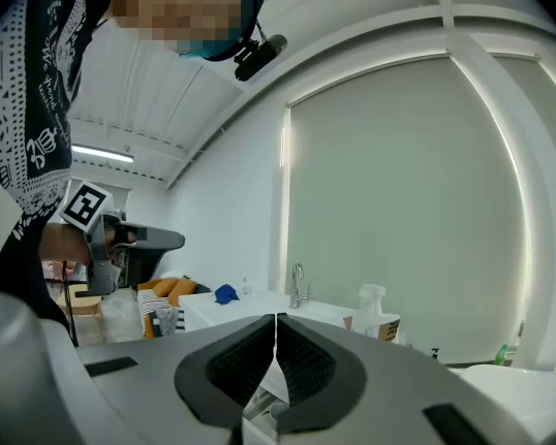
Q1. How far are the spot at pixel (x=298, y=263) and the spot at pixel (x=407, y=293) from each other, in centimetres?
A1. 63 centimetres

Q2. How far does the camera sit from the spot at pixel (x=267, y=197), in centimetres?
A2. 118 centimetres

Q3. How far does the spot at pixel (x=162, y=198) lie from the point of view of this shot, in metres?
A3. 3.75 metres

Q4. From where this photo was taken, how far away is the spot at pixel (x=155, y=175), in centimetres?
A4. 348 centimetres

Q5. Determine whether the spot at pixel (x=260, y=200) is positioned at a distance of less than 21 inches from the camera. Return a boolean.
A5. false

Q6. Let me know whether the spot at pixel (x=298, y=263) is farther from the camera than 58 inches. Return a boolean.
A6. false

